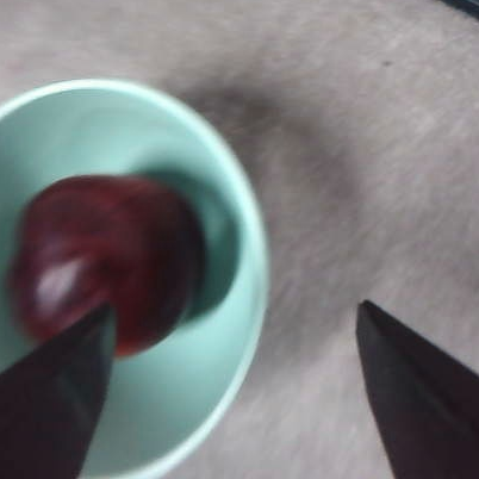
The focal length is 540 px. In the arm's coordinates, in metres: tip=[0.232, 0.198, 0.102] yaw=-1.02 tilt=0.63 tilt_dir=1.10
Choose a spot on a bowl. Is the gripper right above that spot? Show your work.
Bowl: at (61, 130)
Going straight down, the gripper lands at: (307, 304)
Error right in the picture ≈ -0.079 m
Error up in the picture ≈ 0.059 m
Picture right, in the arm's axes = (cos(yaw), sin(yaw)) = (cos(-1.02), sin(-1.02)) = (0.523, -0.852)
Picture up, in the arm's axes = (-sin(yaw), cos(yaw)) = (0.852, 0.523)
Move = error right · picture right + error up · picture up = -0.079 · (0.523, -0.852) + 0.059 · (0.852, 0.523) = (0.009, 0.098) m
New position = tip + move = (0.232, 0.198) + (0.009, 0.098) = (0.241, 0.296) m
Length of the move = √(0.009² + 0.098²) = 0.098 m
Lined up (within 0.02 m)? 0.098 ≥ 0.02, so no
